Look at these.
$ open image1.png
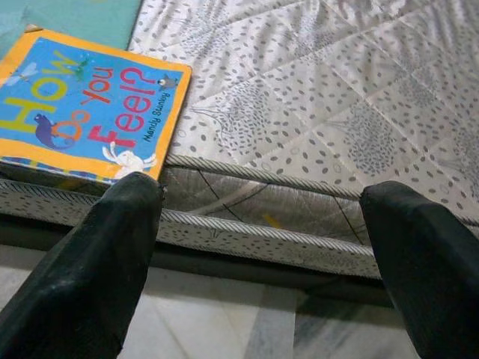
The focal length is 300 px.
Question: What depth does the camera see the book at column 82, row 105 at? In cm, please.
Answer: approx. 31.2 centimeters

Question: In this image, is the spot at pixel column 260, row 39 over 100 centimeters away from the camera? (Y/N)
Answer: N

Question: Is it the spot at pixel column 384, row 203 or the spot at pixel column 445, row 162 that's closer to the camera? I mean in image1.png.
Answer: the spot at pixel column 384, row 203

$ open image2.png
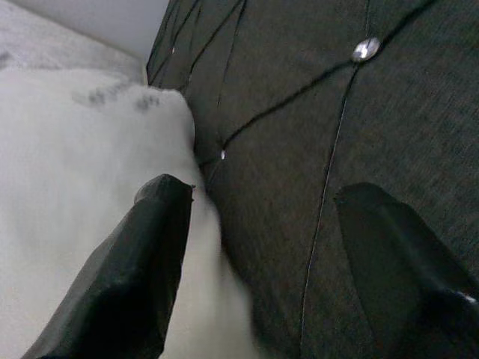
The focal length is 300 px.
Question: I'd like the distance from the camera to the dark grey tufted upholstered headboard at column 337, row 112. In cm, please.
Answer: approx. 21.5 centimeters

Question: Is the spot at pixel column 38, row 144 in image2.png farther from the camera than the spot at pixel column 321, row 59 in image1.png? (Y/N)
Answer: N

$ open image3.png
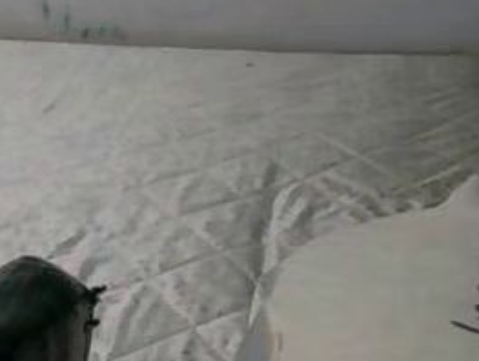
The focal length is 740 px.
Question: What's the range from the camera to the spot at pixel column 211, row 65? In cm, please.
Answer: approx. 132.8 centimeters

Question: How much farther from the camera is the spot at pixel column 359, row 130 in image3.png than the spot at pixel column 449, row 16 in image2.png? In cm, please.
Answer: 91.3 centimeters

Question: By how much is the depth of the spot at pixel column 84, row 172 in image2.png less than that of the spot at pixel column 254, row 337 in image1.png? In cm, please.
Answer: 43.4 centimeters

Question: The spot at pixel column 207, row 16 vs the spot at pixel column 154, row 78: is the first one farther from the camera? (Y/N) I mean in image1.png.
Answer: Y

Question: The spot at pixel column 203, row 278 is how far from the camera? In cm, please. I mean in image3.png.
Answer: approx. 77.5 centimeters

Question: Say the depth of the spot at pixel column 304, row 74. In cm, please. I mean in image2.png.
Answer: approx. 26.0 centimeters

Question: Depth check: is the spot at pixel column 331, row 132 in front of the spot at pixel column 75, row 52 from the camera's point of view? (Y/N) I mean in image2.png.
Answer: Y

